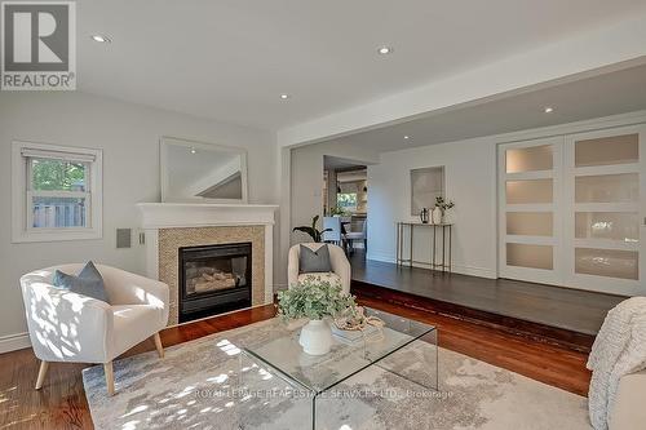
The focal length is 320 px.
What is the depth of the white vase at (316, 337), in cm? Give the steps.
Edges: (316, 319), (316, 356)
Real span ≈ 23.8 cm
Span in pixels = 356 − 319 = 37 px
Distance = focal length × real span ÷ span in pixels = 320 × 23.8 ÷ 37 = 205.8 cm
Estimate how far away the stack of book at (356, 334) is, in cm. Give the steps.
Edges: (332, 334), (381, 333)
Real span ≈ 35.8 cm
Span in pixels = √((381 − 332)² + (334 − 333)²) = 49 px
Distance = focal length × real span ÷ span in pixels = 320 × 35.8 ÷ 49 = 233.8 cm
